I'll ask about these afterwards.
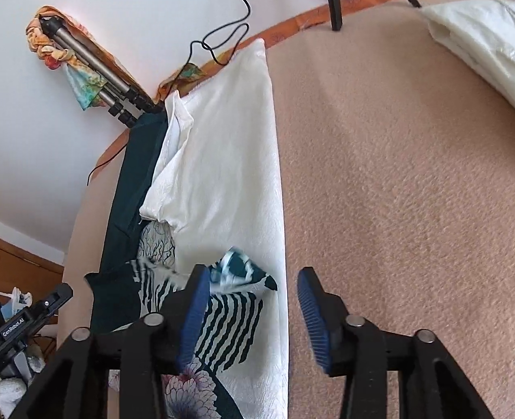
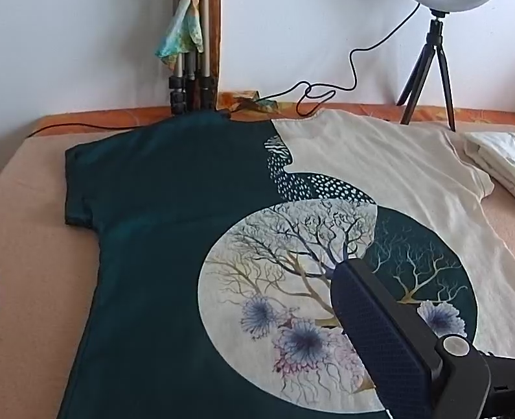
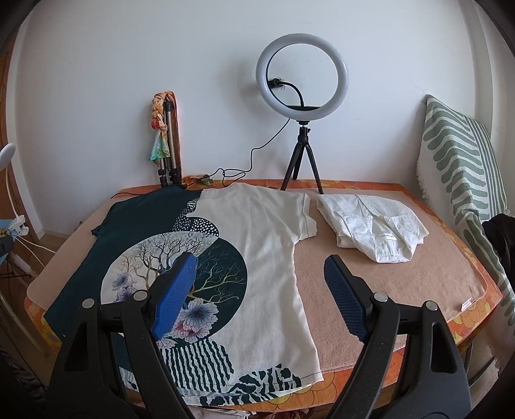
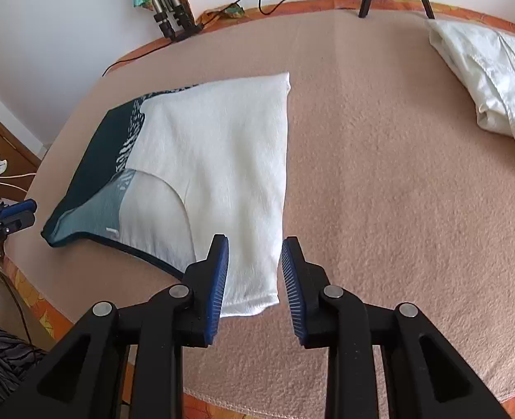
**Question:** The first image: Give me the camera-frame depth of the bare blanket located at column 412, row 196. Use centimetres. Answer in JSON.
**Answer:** {"answer_cm": 13.6}

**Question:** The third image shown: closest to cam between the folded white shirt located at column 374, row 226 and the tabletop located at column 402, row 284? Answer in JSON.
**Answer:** {"answer": "tabletop"}

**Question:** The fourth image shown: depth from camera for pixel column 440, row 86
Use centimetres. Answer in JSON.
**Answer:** {"answer_cm": 20.4}

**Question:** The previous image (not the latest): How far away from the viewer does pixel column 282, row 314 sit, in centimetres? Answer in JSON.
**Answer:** {"answer_cm": 24.8}

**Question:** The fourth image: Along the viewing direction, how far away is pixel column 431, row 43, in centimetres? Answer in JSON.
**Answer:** {"answer_cm": 23.3}

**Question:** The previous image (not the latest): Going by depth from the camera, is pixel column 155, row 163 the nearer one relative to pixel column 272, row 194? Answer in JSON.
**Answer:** {"answer": false}

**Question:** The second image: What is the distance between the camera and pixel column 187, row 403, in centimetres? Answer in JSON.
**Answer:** {"answer_cm": 28.1}

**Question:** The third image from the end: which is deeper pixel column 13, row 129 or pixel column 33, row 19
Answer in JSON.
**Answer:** {"answer": "pixel column 13, row 129"}

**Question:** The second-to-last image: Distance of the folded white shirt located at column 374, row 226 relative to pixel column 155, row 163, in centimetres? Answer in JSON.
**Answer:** {"answer_cm": 79.9}

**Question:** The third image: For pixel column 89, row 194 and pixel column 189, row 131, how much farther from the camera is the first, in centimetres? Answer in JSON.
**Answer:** {"answer_cm": 12.6}

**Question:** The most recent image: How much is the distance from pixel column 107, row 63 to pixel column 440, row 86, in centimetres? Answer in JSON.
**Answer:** {"answer_cm": 90.1}

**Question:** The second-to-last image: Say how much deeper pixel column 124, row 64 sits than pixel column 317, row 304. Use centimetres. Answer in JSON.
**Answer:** {"answer_cm": 22.1}

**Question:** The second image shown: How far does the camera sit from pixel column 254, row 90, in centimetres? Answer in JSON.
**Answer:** {"answer_cm": 73.7}

